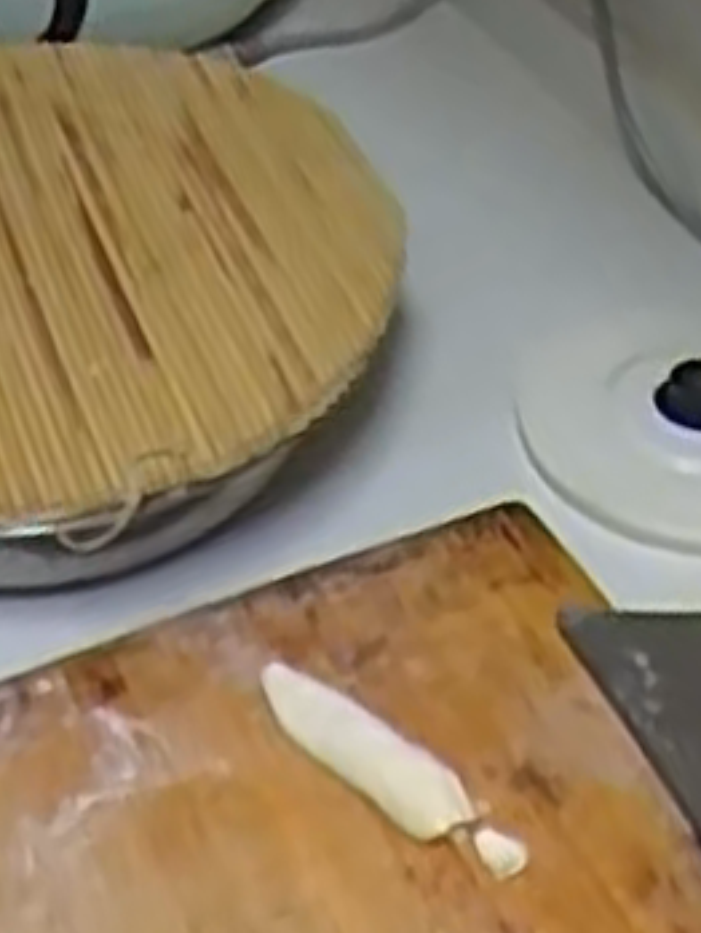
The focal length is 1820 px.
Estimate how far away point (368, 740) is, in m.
0.636
